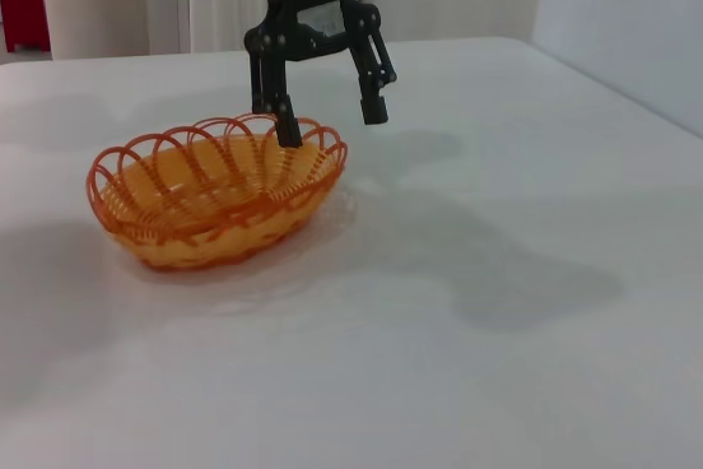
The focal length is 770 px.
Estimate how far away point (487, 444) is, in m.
0.34
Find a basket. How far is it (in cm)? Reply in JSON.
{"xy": [201, 195], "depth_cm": 53.6}
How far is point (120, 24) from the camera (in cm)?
231.0
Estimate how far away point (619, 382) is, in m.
0.37
